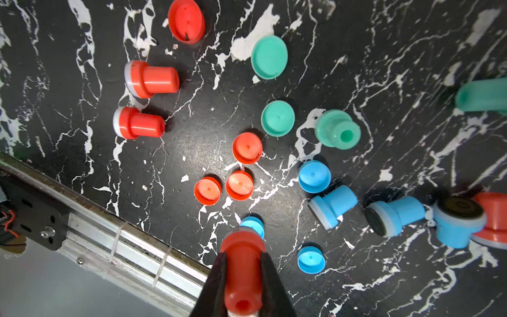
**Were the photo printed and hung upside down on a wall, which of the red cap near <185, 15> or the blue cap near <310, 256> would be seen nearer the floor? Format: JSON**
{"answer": "the red cap"}

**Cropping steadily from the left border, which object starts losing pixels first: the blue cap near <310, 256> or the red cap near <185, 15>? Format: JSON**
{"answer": "the red cap"}

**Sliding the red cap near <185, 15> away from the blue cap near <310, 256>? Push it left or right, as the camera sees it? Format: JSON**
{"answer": "left"}

